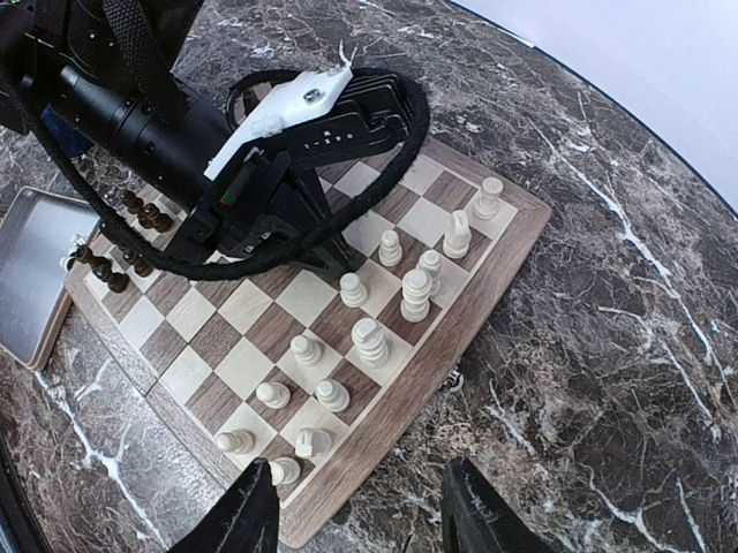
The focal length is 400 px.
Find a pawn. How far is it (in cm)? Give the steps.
Pixel: (272, 394)
Edge pixels: (256, 395), (290, 395)
Size in pixels = 290 - 256 = 34 px
Real size ≈ 2.0 cm
Depth = focal length · real size / size in pixels = 400 · 2.0 / 34 = 23.5 cm
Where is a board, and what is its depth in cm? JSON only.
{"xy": [196, 345], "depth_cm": 24.7}
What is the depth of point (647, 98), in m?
0.33
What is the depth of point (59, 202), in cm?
34.2
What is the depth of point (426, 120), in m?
0.14
